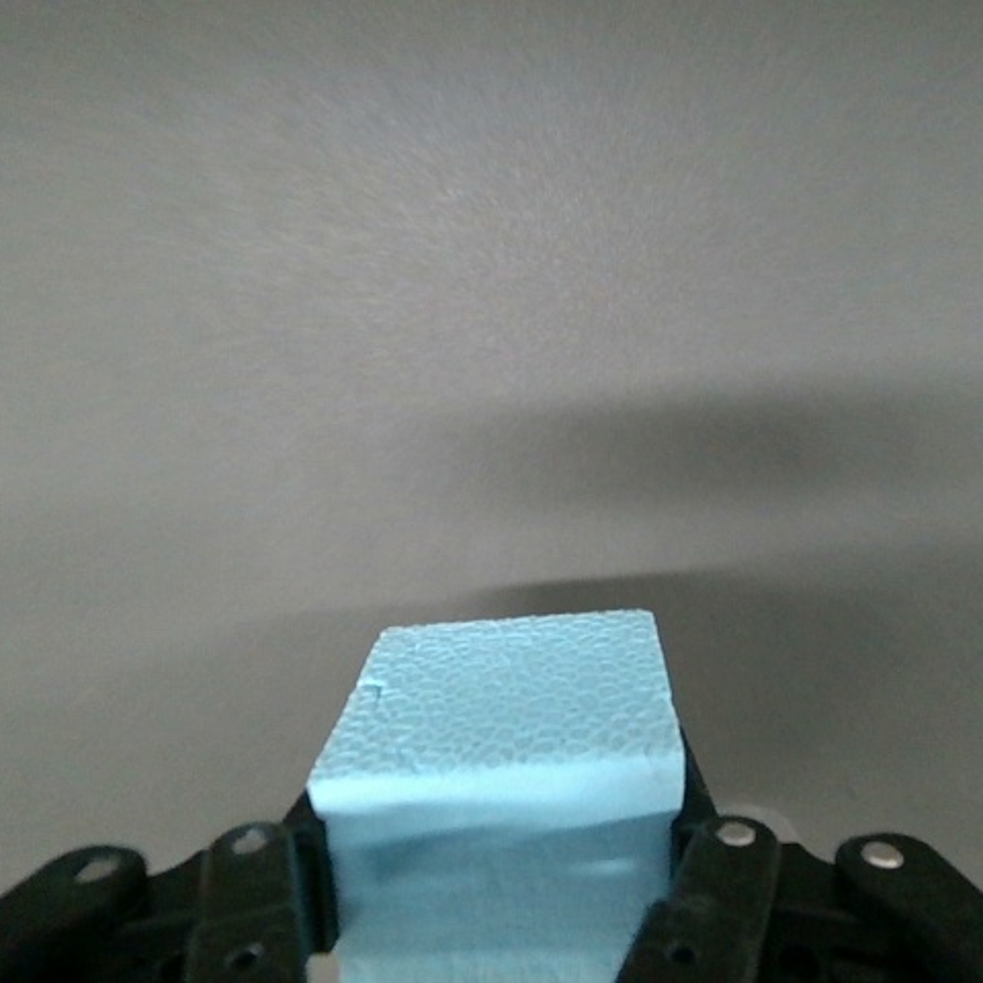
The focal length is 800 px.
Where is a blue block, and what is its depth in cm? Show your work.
Position in the image: (494, 787)
Endpoints: (324, 818), (682, 791)
Size in pixels = √((682 - 324)² + (818 - 791)²) = 359 px
True size ≈ 5.5 cm
Distance = focal length · true size / size in pixels = 800 · 5.5 / 359 = 12.3 cm
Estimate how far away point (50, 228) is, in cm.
20.8
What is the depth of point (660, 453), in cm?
21.7
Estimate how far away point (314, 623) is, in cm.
22.9
